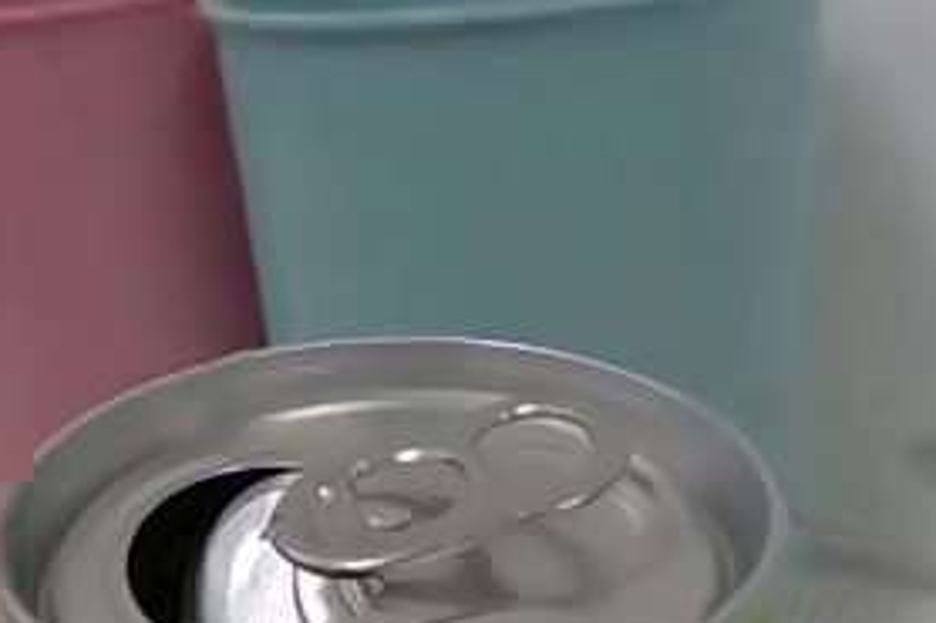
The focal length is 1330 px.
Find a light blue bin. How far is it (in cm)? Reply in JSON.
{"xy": [644, 153], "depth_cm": 29.1}
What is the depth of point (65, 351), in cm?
40.9
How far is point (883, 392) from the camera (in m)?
0.435
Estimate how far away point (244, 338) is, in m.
0.425
